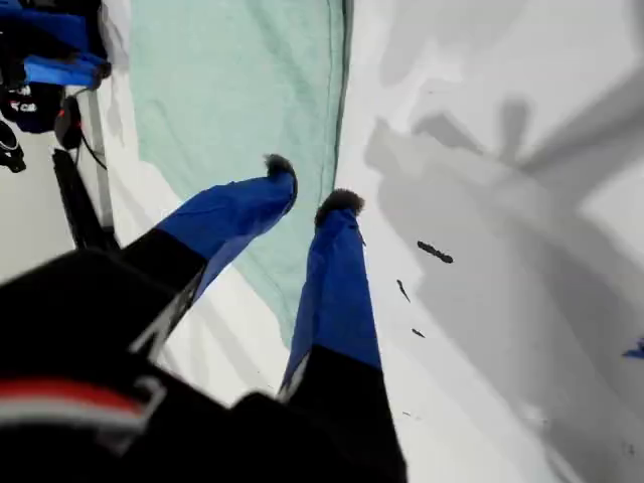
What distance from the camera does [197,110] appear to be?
31.6 cm

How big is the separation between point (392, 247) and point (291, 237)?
7.5cm

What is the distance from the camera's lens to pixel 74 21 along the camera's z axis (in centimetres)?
42.0

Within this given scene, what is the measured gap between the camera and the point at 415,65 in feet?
0.58

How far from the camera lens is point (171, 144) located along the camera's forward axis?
0.36m

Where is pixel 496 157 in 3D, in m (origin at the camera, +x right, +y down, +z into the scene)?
(0.057, -0.027, 0.158)

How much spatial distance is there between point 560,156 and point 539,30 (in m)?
0.04

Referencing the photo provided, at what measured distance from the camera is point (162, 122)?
36.7 centimetres

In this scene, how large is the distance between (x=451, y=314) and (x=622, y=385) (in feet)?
0.19

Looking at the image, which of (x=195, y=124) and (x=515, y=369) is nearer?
(x=515, y=369)

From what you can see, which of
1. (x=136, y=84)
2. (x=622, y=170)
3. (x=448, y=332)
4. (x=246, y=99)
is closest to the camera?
(x=622, y=170)

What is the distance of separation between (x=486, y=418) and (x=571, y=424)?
31 mm

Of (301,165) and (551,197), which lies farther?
(301,165)

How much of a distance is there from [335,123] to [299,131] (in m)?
0.03

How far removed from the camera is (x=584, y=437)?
0.15 m

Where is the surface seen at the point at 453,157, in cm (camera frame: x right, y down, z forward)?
(4.6, -2.9, 17.1)

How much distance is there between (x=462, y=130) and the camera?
0.17 meters

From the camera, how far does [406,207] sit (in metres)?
0.19

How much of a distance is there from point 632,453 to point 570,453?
20mm

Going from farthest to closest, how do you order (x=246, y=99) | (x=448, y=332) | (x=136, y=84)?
(x=136, y=84) → (x=246, y=99) → (x=448, y=332)

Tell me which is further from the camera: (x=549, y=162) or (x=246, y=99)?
(x=246, y=99)

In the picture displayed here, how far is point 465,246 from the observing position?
0.571ft

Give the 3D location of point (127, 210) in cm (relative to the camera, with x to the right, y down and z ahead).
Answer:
(-20.6, -3.3, 53.4)
